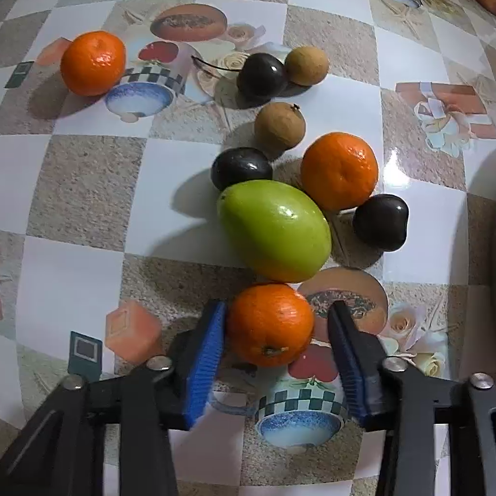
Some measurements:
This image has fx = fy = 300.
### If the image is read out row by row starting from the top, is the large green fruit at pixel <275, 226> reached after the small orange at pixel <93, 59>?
Yes

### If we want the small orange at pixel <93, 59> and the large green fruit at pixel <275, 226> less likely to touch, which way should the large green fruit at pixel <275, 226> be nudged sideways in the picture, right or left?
Right

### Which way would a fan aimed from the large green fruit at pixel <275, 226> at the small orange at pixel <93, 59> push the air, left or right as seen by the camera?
Left

